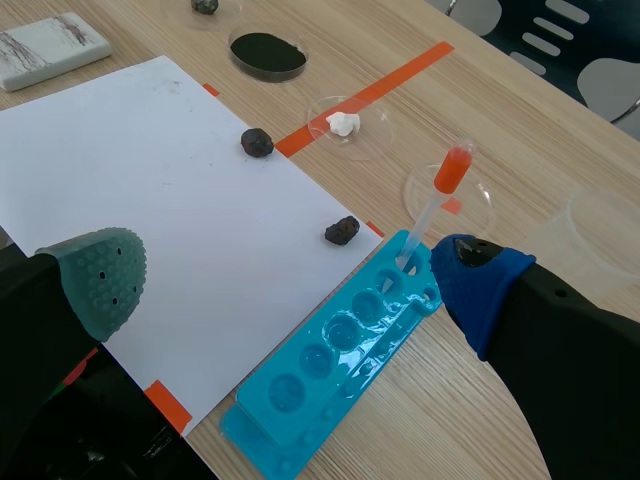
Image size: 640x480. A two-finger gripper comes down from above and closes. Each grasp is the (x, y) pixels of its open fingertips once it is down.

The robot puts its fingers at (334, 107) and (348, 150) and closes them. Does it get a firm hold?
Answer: Yes

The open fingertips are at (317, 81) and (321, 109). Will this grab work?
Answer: No

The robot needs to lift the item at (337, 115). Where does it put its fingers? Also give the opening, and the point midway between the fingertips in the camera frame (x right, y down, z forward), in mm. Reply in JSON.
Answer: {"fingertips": [[341, 145], [344, 111]], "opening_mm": 49, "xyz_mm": [17, -113, 403]}

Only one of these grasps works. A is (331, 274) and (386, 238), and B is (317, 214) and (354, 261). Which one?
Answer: B

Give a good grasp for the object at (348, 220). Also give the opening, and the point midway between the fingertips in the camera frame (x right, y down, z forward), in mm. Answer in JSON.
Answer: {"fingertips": [[330, 216], [352, 254]], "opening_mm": 39, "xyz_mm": [13, -2, 336]}

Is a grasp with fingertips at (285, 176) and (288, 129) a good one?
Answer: No

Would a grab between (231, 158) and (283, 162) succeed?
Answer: No

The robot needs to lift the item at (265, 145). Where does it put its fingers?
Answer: [[254, 172], [257, 125]]

